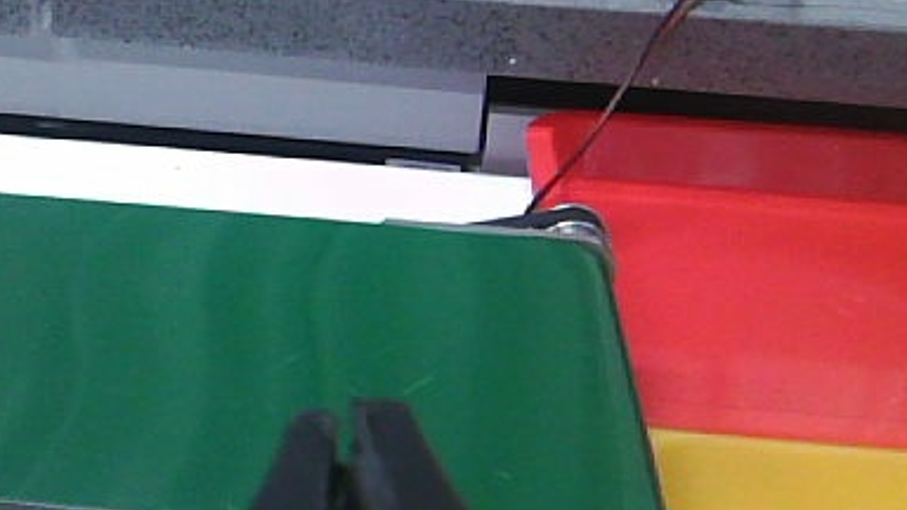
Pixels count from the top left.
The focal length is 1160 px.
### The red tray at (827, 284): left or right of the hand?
Right

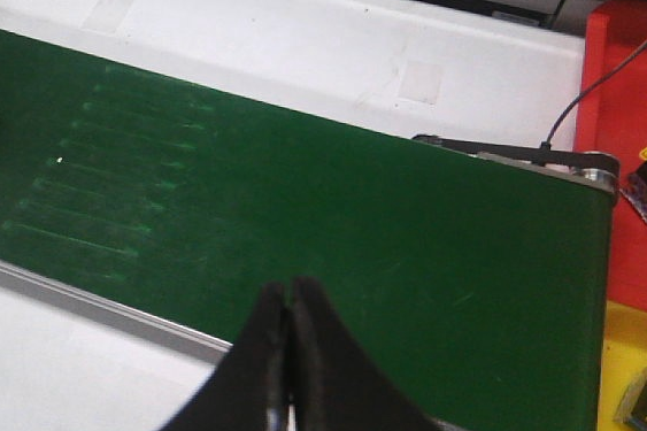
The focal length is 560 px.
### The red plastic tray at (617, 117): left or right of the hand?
Right

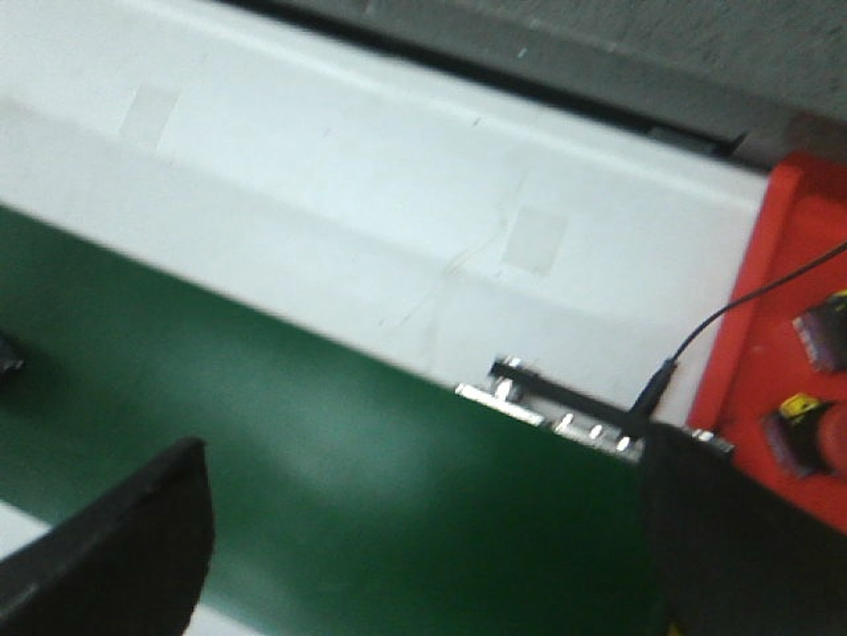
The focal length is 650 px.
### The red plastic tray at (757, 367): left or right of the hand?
Right

